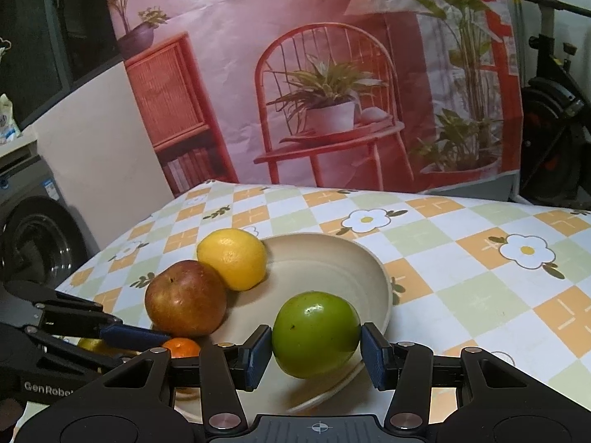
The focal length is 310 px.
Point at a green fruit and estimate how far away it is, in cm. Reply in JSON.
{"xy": [315, 333], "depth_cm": 13.1}
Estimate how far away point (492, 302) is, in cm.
20.2
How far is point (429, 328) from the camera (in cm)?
20.2
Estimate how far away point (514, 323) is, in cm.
18.0
